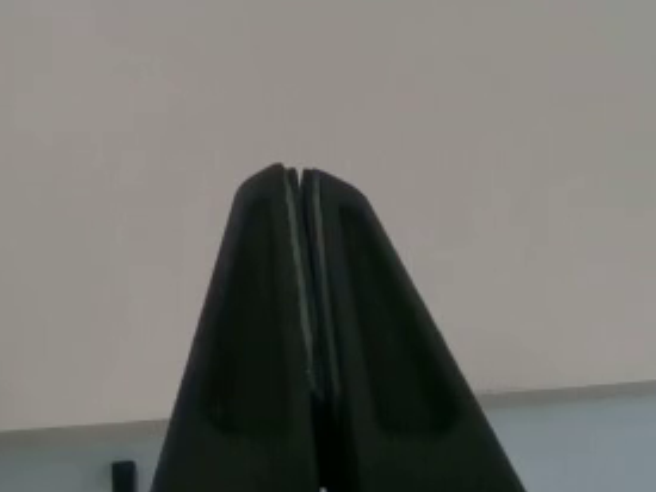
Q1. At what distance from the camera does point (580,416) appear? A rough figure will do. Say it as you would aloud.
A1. thirty-four centimetres

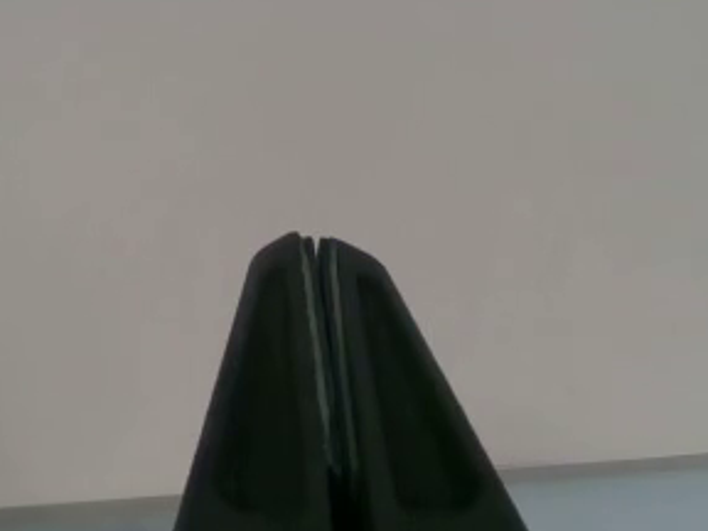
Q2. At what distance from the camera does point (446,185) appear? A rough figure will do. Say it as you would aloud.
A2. forty centimetres

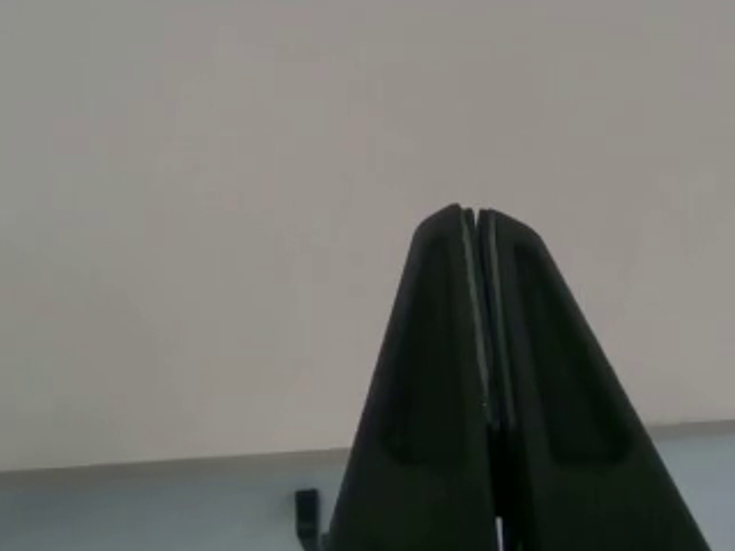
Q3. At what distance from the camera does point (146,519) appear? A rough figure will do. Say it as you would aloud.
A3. thirty-five centimetres

